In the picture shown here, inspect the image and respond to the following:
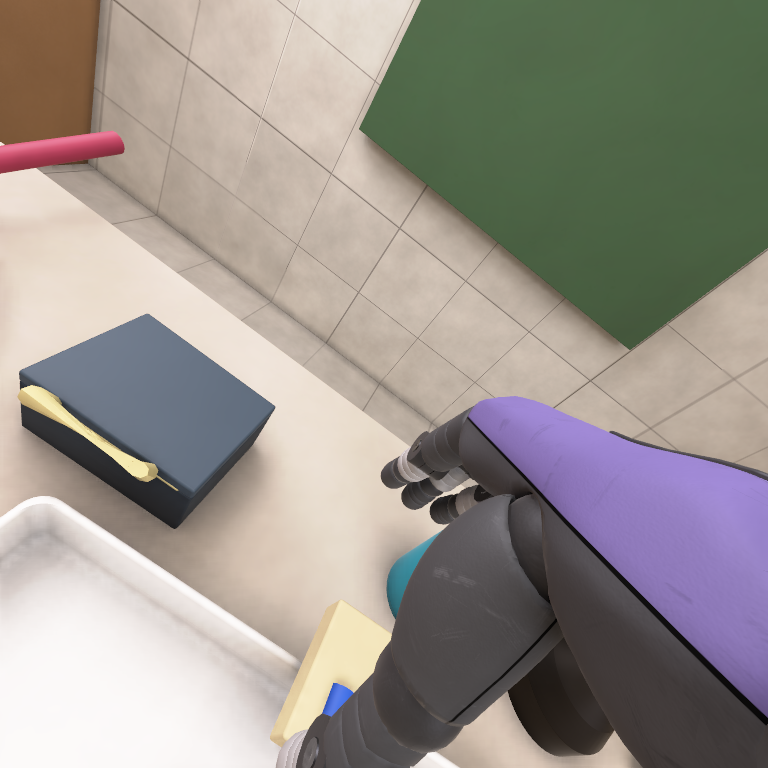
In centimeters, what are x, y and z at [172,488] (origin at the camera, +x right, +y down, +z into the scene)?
(-13.8, 6.8, 25.1)

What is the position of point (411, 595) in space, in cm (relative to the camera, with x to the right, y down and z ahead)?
(0.6, 4.7, 8.4)

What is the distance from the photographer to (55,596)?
222 millimetres

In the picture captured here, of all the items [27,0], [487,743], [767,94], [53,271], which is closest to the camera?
[487,743]

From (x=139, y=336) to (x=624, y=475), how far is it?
0.330 metres

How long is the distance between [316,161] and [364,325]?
61.4 cm

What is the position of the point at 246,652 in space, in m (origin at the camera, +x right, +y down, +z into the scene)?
(-0.084, 0.164, 0.235)

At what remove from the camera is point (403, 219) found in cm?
134.3

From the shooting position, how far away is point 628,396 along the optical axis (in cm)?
142.0

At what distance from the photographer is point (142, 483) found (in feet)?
0.851

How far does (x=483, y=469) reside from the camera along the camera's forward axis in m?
0.104

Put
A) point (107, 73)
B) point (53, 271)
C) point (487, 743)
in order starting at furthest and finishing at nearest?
point (107, 73), point (53, 271), point (487, 743)

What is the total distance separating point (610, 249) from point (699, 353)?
19.54 inches

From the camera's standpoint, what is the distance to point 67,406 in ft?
0.783

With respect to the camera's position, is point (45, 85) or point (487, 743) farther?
point (45, 85)

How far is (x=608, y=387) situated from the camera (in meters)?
1.425

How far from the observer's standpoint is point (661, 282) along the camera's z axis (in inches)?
44.99

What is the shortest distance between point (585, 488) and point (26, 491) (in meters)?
0.327

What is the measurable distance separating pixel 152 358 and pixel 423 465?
0.775 ft

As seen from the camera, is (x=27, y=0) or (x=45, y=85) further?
(x=45, y=85)

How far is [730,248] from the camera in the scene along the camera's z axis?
41.44 inches

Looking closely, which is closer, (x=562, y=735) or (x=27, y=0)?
(x=562, y=735)

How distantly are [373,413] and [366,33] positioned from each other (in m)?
1.232
